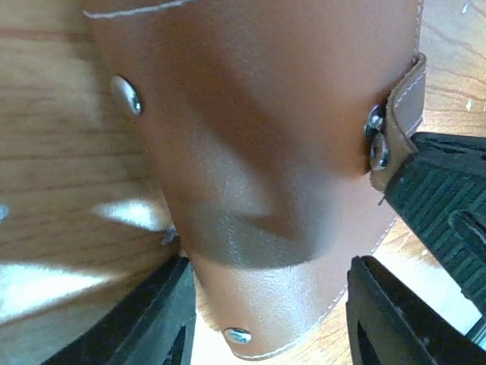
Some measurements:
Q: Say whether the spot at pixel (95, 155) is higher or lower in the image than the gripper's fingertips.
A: higher
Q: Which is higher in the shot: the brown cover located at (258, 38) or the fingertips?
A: the brown cover located at (258, 38)
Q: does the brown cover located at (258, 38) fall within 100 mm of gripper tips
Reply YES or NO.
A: YES
